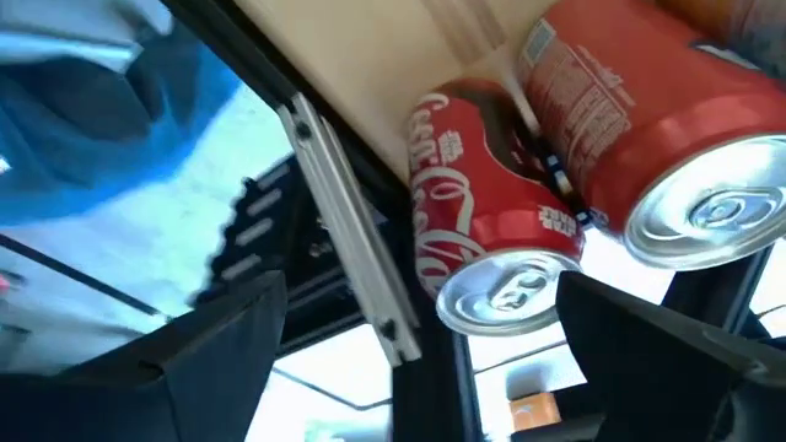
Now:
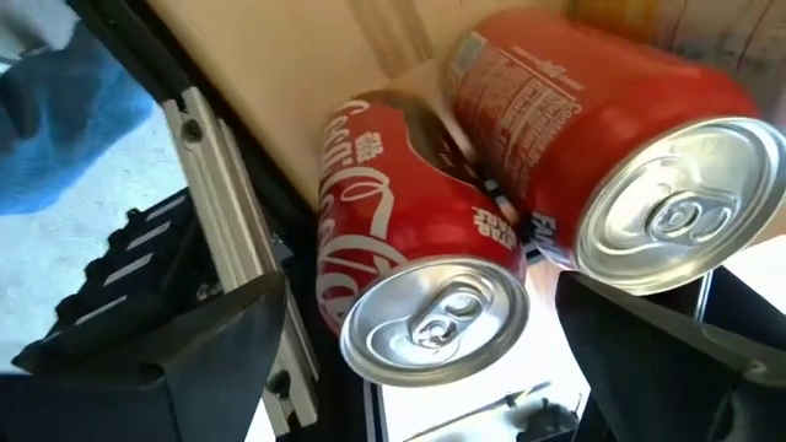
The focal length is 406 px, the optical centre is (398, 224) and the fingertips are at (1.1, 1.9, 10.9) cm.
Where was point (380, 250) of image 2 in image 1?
[464, 243]
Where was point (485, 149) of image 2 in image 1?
[552, 138]
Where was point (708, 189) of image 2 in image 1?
[750, 188]
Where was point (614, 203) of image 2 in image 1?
[659, 202]
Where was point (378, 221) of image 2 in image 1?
[462, 220]
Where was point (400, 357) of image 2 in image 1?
[483, 316]
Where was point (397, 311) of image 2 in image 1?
[479, 285]
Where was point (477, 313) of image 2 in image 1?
[542, 286]
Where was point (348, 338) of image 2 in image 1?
[442, 304]
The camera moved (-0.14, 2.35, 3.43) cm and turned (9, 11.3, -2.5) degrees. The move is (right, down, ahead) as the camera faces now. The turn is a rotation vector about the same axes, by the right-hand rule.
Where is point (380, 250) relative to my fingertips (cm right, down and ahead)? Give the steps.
Match in image 1: (464, 243)
Lens distortion: small
With the camera's turn undone = (464, 243) rotated by (-9, -11.3, 2.5) degrees = (381, 309)
Disparity in y = 309 - 250 = 59 px
Pixels from centre = 309 - 224 = 85 px
Depth = (focal length * move down - pixels from centre * move ahead) / disparity = (406 * 2.35 - 85 * 3.43) / 59 = (954.1 - 291.55) / 59 = 662.55 / 59 = 11.2 cm
Right of the camera = (x - centre x) * depth / focal length = (380 - 398) * 11.2 / 406 = -0.5 cm
Down from the camera = (y - centre y) * depth / focal length = (250 - 224) * 11.2 / 406 = 0.7 cm
Offset = (right, down, depth) - fingertips = (-0.5, 0.7, 11.2) - (1.1, 1.9, 10.9) = (-1.6, -1.2, 0.3) cm
Between the fingers? maybe
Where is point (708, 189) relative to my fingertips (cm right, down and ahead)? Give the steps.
Match in image 1: (750, 188)
Lens distortion: small
With the camera's turn undone = (750, 188) rotated by (-9, -11.3, 2.5) degrees = (629, 264)
Disparity in x = 629 - 708 = -79 px
Pixels from centre = 629 - 398 = 231 px
Depth = (focal length * move right - pixels from centre * move ahead) / disparity = (406 * (-0.14) - 231 * 3.43) / (-79) = (-56.84 - 792.33) / (-79) = -849.17 / (-79) = 10.7 cm
Right of the camera = (x - centre x) * depth / focal length = (708 - 398) * 10.7 / 406 = 8.2 cm
Down from the camera = (y - centre y) * depth / focal length = (189 - 224) * 10.7 / 406 = -0.9 cm
Offset = (right, down, depth) - fingertips = (8.2, -0.9, 10.7) - (1.1, 1.9, 10.9) = (7.1, -2.8, -0.2) cm
Between the fingers? no
